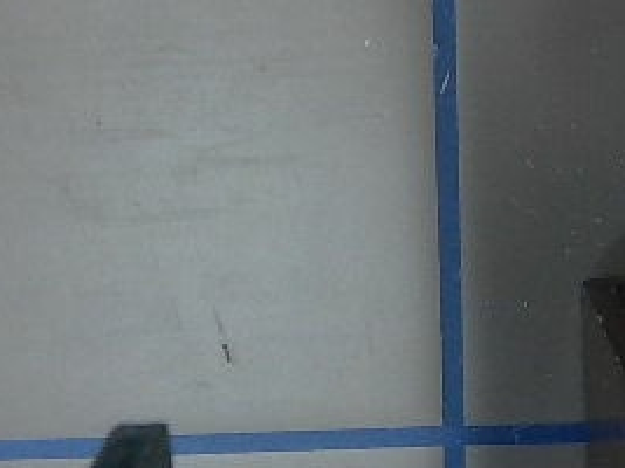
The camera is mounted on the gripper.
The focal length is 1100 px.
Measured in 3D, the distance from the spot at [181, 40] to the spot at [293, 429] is 18.2 cm.
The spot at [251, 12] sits 46.2 cm from the camera.
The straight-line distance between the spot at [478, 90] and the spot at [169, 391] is 19.5 cm.
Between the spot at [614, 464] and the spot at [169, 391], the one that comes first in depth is the spot at [614, 464].
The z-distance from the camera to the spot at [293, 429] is 50.9 cm.
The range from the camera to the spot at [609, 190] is 46.6 cm.
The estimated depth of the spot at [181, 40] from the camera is 46.8 cm.
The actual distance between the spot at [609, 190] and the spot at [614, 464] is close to 11.9 cm.
